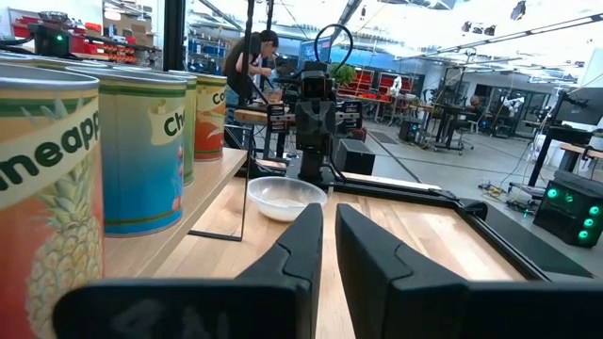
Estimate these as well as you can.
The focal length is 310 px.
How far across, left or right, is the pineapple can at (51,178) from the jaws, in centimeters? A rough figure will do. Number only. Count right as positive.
-9
